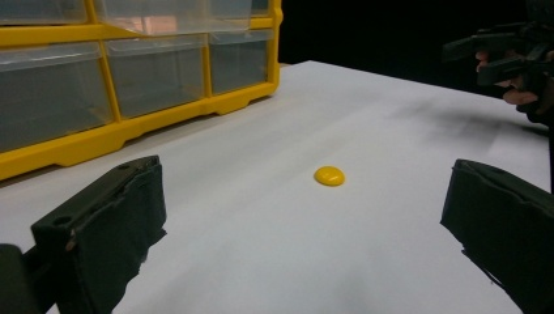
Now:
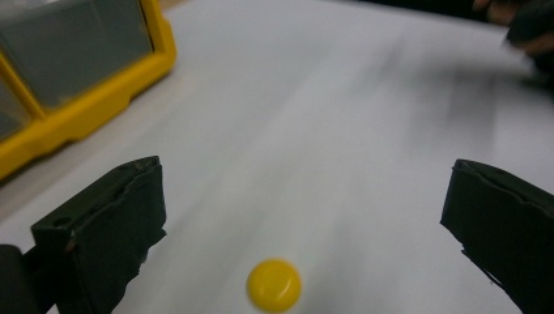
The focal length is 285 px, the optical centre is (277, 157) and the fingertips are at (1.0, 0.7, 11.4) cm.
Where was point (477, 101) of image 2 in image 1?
[482, 135]
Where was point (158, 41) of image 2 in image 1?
[271, 76]
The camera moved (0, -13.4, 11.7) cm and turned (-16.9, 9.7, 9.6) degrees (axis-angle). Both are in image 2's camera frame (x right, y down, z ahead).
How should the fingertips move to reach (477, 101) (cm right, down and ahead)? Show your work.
Match in image 1: (482, 135)
Lens distortion: small
With the camera's turn undone = (482, 135) rotated by (16.9, -9.7, -9.6) degrees = (416, 22)
Disparity in y = 22 - 101 = -79 px
Pixels from centre = 22 - 157 = -135 px
Depth = (focal length * move down - pixels from centre * move ahead) / disparity = (285 * (-13.4) - (-135) * 11.7) / (-79) = (-3819 - (-1579.5)) / (-79) = -2239.5 / (-79) = 28.3 cm
Right of the camera ~ 20.1 cm
Down from the camera ~ -5.6 cm
From the fingertips = (right, down, depth) - fingertips = (20.1, -5.6, 28.3) - (1.0, 0.7, 11.4) = (19.1, -6.3, 16.9) cm
Between the fingers? no
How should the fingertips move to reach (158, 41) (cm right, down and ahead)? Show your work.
Match in image 1: (271, 76)
Lens distortion: small
With the camera's turn undone = (271, 76) rotated by (16.9, -9.7, -9.6) degrees = (194, -23)
Disparity in y = -23 - 41 = -64 px
Pixels from centre = -23 - 157 = -180 px
Depth = (focal length * move down - pixels from centre * move ahead) / disparity = (285 * (-13.4) - (-180) * 11.7) / (-64) = (-3819 - (-2106)) / (-64) = -1713 / (-64) = 26.8 cm
Right of the camera = (x - centre x) * depth / focal length = (158 - 277) * 26.8 / 285 = -11.2 cm
Down from the camera = (y - centre y) * depth / focal length = (41 - 157) * 26.8 / 285 = -10.9 cm
From the fingertips = (right, down, depth) - fingertips = (-11.2, -10.9, 26.8) - (1.0, 0.7, 11.4) = (-12.2, -11.6, 15.4) cm
Between the fingers? no
